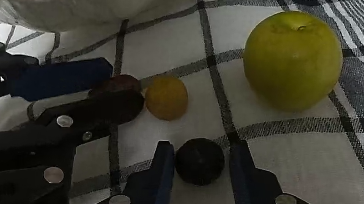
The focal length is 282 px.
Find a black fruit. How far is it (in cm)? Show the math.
Location: (200, 162)
Edge pixels: (200, 137), (200, 186)
Apparent size = 186 - 137 = 49 px
True size: about 2.2 cm
Depth = focal length * true size / apparent size = 282 * 2.2 / 49 = 12.7 cm
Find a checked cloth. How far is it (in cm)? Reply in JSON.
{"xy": [357, 124], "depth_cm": 12.8}
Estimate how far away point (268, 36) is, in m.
0.121
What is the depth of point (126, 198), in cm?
7.8
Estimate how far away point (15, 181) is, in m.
0.070
